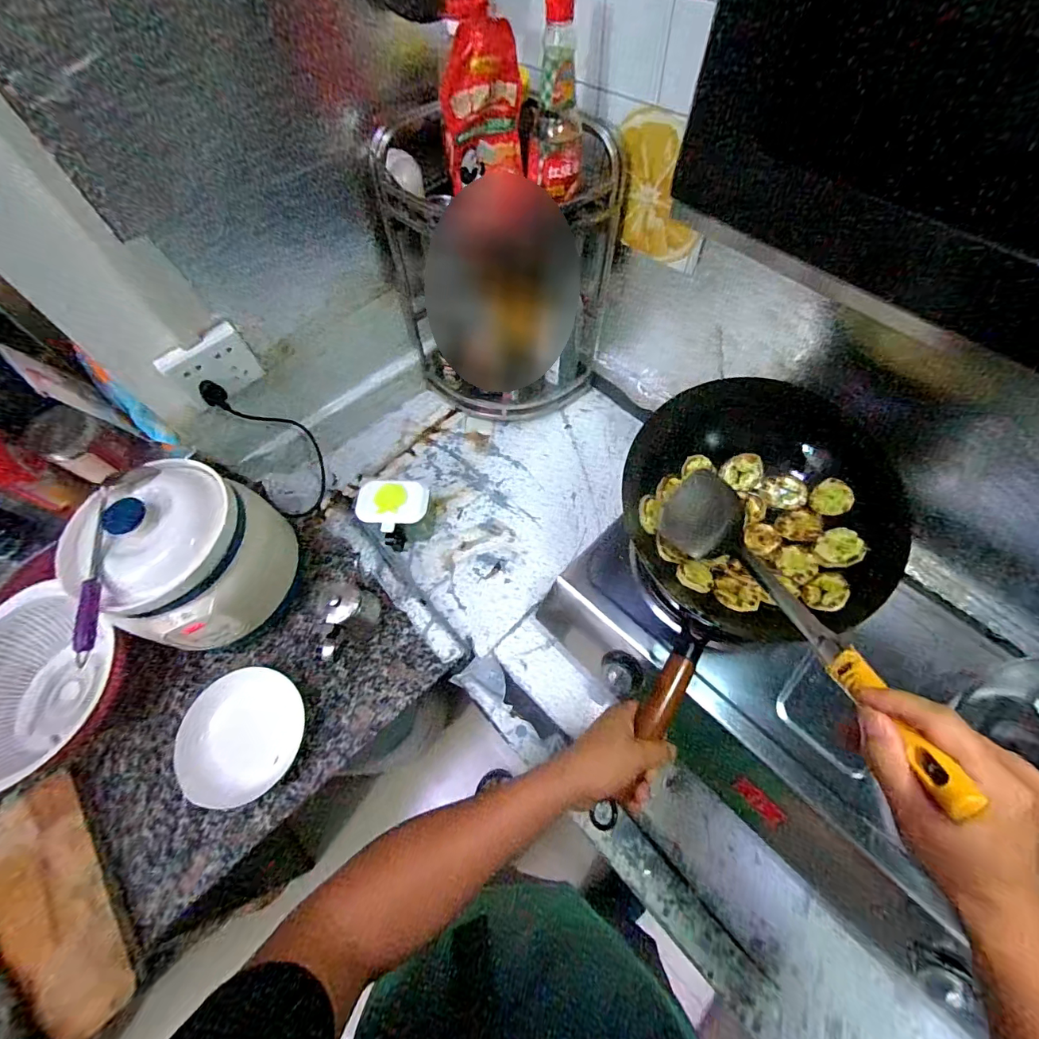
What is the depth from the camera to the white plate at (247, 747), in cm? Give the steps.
Opposite edges: (239, 669), (239, 807)
Real size across the line of sight ~ 19.4 cm
Size in the image = 807 - 669 = 138 px
Focal length ~ 460 px
Depth = focal length * real size / size in the image = 460 * 19.4 / 138 = 64.7 cm
